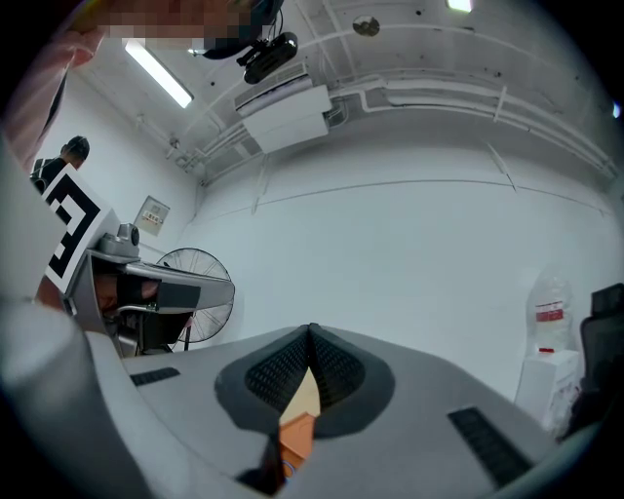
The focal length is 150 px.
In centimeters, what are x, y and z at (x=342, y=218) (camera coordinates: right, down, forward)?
(22.0, -22.7, 104.5)

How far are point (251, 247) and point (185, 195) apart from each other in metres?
2.033

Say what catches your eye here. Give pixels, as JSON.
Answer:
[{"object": "container", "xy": [295, 437]}]

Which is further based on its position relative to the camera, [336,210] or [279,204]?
[279,204]

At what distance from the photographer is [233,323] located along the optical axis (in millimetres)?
1059

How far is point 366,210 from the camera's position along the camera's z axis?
3.287ft

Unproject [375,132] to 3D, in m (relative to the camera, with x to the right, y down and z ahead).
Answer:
(0.718, -1.337, 1.330)

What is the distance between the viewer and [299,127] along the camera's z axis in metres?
1.247

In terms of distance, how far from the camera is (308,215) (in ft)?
3.868

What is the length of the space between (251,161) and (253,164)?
0.074m

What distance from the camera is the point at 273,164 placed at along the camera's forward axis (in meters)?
1.771

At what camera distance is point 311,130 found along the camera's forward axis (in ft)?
4.156

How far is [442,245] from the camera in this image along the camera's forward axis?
0.714 meters

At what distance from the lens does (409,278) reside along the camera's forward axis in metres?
0.734

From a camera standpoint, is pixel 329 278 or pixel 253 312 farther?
pixel 253 312

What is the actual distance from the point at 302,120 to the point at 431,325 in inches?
75.17

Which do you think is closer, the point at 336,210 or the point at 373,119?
the point at 336,210

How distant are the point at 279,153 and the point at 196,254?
5.609ft
